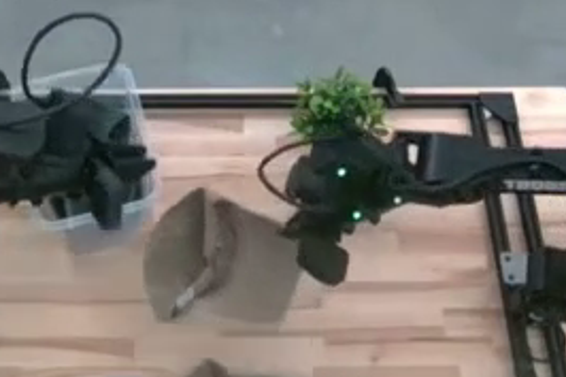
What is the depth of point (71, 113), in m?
0.673
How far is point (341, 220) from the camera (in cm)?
82.7
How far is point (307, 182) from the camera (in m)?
0.806
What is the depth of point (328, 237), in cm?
83.0
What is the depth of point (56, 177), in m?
0.701
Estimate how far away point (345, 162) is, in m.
0.730
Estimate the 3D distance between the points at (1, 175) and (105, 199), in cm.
10.0
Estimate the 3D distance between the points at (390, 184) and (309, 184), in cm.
10.6
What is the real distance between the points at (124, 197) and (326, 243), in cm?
27.1
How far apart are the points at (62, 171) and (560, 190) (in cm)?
51.1
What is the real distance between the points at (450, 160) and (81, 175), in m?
0.390
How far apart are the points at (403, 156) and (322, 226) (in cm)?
14.6
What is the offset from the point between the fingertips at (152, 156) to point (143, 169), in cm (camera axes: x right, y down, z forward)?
-0.7, 1.6, -2.4
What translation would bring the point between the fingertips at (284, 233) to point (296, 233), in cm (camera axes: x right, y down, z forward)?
1.4, -0.2, -3.1
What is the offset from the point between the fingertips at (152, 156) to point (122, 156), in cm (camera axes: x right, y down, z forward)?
-3.4, 0.0, -0.4
